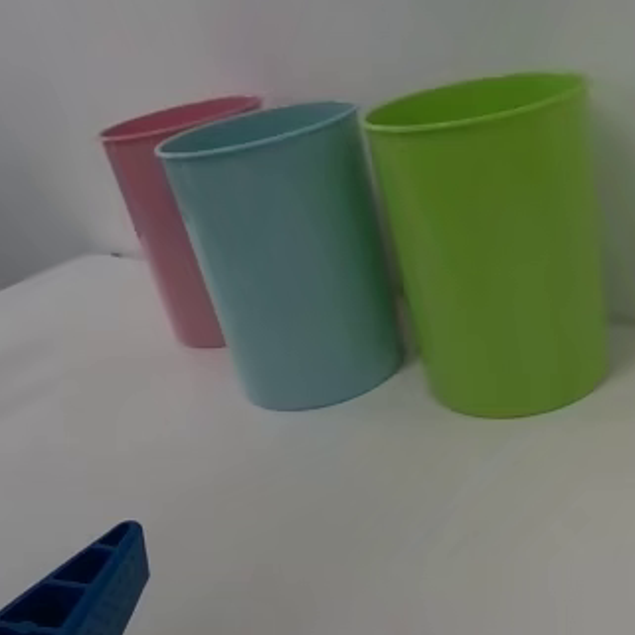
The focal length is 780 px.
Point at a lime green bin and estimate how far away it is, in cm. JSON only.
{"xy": [493, 216], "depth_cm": 48.2}
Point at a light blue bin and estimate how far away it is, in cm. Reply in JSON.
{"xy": [285, 234], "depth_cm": 55.5}
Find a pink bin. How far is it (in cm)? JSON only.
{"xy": [129, 149], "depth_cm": 68.1}
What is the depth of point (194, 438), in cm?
62.0
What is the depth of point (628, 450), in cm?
50.2
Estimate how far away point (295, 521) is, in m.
0.504
